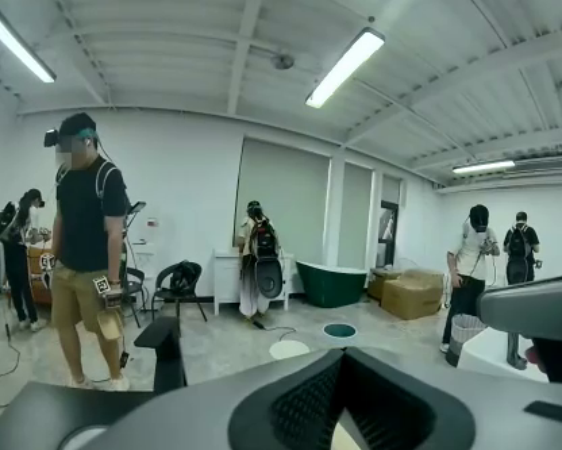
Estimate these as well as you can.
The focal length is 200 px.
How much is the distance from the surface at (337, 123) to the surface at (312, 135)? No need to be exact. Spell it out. Forty-two centimetres.
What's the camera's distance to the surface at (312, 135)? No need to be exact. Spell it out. Three hundred eleven centimetres.
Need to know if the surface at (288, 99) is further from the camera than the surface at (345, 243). No.
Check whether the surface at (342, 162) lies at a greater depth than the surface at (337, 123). Yes.
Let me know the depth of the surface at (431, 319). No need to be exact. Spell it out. Two hundred eight centimetres.
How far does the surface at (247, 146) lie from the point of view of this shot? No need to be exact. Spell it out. Three hundred seventeen centimetres.
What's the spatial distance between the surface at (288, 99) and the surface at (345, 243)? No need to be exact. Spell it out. Two hundred fifty-one centimetres.
